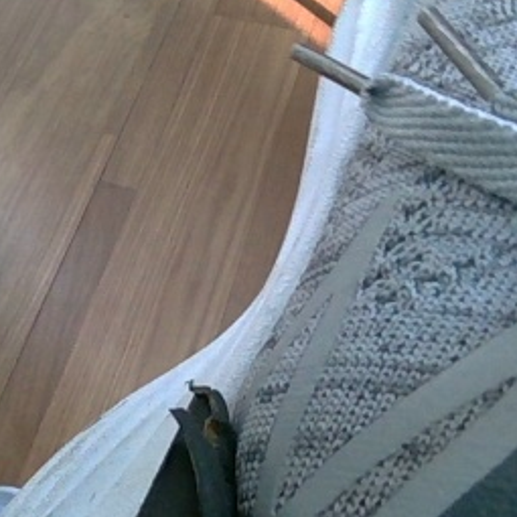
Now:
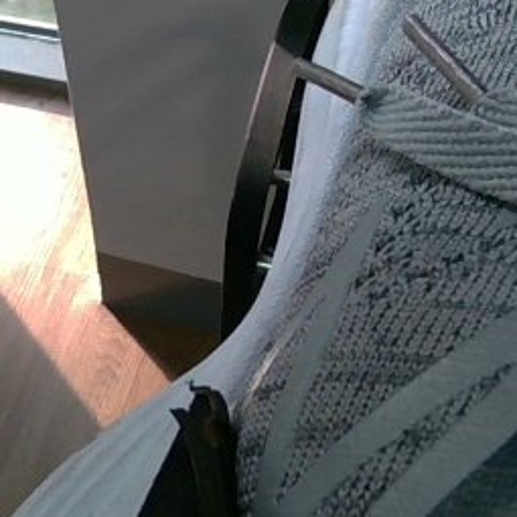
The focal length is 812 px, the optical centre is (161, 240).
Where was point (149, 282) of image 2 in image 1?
hidden
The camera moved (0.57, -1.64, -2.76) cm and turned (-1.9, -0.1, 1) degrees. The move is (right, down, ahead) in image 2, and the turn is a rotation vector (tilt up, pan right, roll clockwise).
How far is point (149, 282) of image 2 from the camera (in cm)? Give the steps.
Same point in image 1: hidden, so can't triangulate
Depth by eye ≈ 84.6 cm
